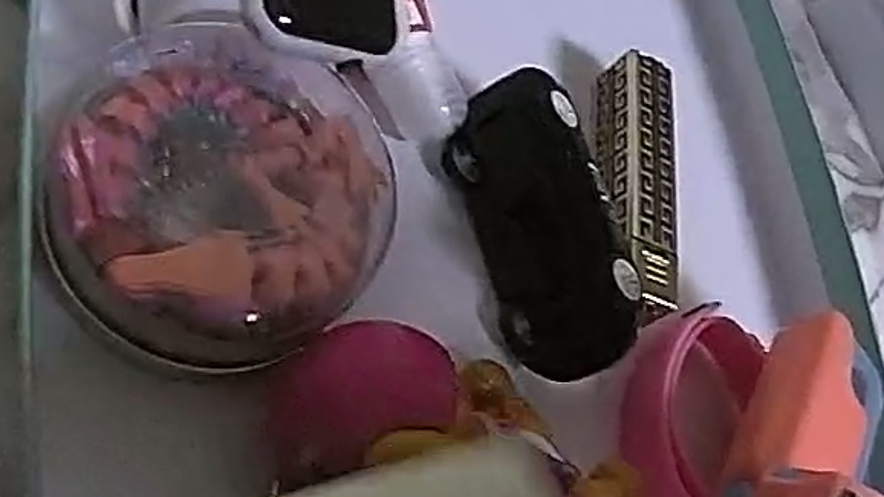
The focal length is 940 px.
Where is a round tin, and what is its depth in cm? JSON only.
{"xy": [216, 216], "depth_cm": 17.3}
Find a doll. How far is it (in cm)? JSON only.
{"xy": [384, 392], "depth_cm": 16.6}
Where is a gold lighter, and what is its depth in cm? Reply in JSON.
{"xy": [647, 170], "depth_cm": 24.0}
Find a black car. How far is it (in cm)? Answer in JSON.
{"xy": [537, 231], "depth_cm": 21.8}
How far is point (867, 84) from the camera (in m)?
0.345
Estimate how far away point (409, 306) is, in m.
0.218
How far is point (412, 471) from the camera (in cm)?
11.8
